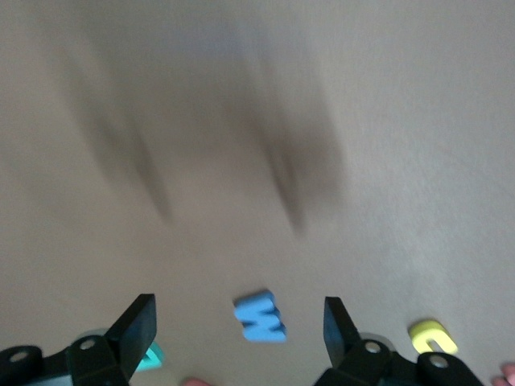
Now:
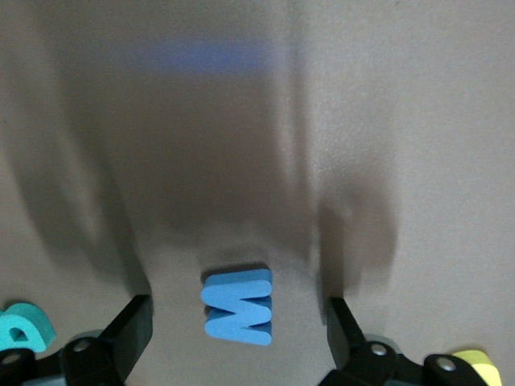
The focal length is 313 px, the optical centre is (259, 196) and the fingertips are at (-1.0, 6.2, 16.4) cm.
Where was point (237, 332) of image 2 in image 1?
[264, 336]
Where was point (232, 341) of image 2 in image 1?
[263, 342]
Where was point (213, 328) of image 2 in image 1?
[249, 335]
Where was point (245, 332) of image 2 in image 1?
[268, 335]
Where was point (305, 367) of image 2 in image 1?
[317, 354]
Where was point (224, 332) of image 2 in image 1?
[256, 337]
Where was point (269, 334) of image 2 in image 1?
[284, 334]
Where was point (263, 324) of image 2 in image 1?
[278, 328]
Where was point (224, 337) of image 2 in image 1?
[257, 340]
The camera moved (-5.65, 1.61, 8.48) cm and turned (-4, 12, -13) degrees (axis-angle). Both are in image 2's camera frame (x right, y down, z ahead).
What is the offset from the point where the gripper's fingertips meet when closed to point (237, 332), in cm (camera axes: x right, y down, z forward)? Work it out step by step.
In image 1: (264, 336)
Lens distortion: small
Corrected for the turn = (264, 336) rotated by (4, -12, 13) degrees = (169, 304)
Parallax in x = 169 - 237 = -68 px
Pixels from centre = 169 - 259 = -90 px
Depth = (focal length * move right - pixels from centre * move ahead) / parallax = (313 * (-5.65) - (-90) * 8.48) / (-68) = (-1768.45 - (-763.2)) / (-68) = -1005.25 / (-68) = 14.8 cm
Right of the camera = (x - centre x) * depth / focal length = (237 - 259) * 14.8 / 313 = -1.0 cm
Down from the camera = (y - centre y) * depth / focal length = (332 - 196) * 14.8 / 313 = 6.4 cm
From the fingertips = (right, down, depth) - fingertips = (-1.0, 6.4, 14.8) - (-1.0, 6.2, 16.4) = (0.0, 0.2, -1.6) cm
Between the fingers? yes
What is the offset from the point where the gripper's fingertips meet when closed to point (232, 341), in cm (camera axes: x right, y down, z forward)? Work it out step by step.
In image 1: (263, 342)
Lens distortion: small
Corrected for the turn = (263, 342) rotated by (4, -12, 13) degrees = (167, 310)
Parallax in x = 167 - 232 = -65 px
Pixels from centre = 167 - 259 = -92 px
Depth = (focal length * move right - pixels from centre * move ahead) / parallax = (313 * (-5.65) - (-92) * 8.48) / (-65) = (-1768.45 - (-780.16)) / (-65) = -988.29 / (-65) = 15.2 cm
Right of the camera = (x - centre x) * depth / focal length = (232 - 259) * 15.2 / 313 = -1.3 cm
Down from the camera = (y - centre y) * depth / focal length = (341 - 196) * 15.2 / 313 = 7.0 cm
From the fingertips = (right, down, depth) - fingertips = (-1.3, 7.0, 15.2) - (-1.0, 6.2, 16.4) = (-0.3, 0.8, -1.2) cm
Between the fingers? yes
